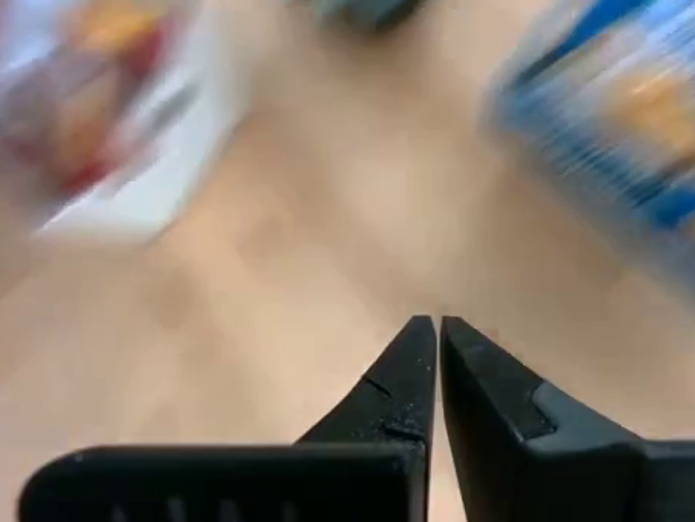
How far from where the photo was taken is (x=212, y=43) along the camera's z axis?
337 mm

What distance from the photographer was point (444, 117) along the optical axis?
29.1 cm

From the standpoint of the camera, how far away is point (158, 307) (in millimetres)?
311

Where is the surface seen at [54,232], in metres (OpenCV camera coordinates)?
(-0.183, -0.018, 0.333)

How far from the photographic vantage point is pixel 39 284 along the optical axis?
0.334m

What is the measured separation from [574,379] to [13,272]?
348 millimetres

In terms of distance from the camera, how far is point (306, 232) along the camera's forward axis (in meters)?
0.297

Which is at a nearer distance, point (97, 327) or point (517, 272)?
point (517, 272)

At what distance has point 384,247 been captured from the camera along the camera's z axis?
0.935 ft

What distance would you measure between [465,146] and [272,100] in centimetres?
12.4

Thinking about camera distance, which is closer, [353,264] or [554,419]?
[554,419]

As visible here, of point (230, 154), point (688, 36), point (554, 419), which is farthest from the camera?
point (230, 154)

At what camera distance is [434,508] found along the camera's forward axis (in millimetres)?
257

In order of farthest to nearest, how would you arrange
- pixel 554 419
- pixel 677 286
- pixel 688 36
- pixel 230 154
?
pixel 230 154
pixel 677 286
pixel 688 36
pixel 554 419

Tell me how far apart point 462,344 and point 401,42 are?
0.868 feet

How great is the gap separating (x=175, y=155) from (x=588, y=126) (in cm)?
22.2

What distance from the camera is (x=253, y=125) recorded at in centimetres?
31.8

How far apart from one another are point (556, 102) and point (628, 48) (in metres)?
0.036

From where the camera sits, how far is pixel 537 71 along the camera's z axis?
21.4 centimetres

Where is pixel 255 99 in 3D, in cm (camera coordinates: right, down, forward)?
(-5.7, -10.1, 32.1)

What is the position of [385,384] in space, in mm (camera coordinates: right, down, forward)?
(6, 18, 74)

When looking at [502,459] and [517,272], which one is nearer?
[502,459]

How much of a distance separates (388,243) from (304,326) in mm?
67
